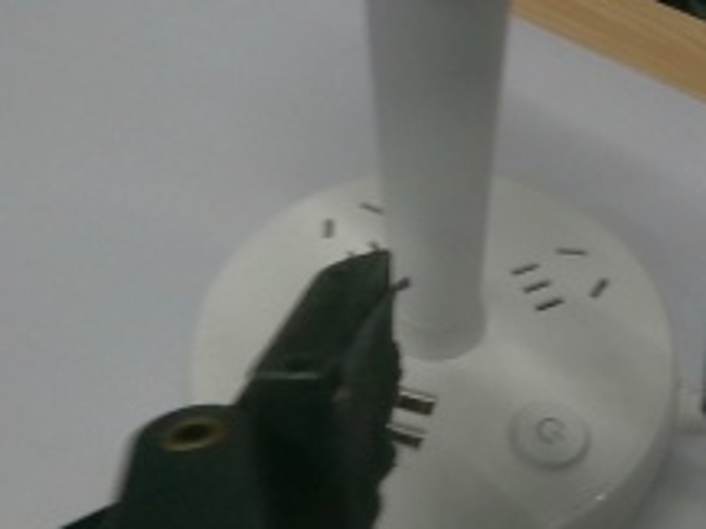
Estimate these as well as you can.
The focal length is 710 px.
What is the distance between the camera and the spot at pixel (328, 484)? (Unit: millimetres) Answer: 75 millimetres
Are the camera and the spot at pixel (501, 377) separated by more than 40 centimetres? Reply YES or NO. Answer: NO
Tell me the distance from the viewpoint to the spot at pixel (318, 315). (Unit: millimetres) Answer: 86 millimetres
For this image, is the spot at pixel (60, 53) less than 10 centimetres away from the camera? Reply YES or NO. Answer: NO
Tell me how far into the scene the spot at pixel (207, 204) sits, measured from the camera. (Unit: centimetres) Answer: 24.7 centimetres
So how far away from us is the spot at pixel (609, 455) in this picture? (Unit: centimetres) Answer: 14.1 centimetres
